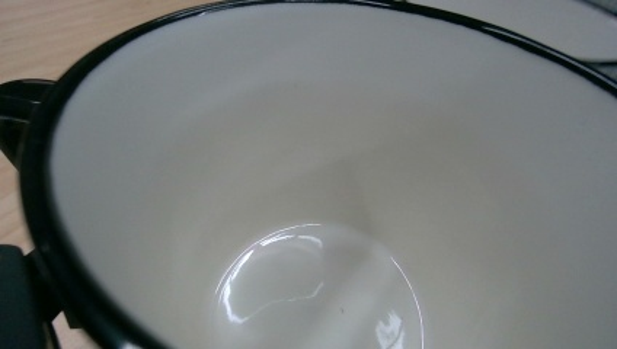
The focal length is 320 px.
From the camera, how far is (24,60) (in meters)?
0.242

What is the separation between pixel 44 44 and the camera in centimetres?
26.0

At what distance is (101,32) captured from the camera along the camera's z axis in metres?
0.281

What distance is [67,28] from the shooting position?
0.282m

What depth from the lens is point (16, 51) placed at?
0.248m

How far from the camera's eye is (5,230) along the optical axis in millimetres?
146

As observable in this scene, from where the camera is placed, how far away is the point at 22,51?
25.0 cm

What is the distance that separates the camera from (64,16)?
0.297m

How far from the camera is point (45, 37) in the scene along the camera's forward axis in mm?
268
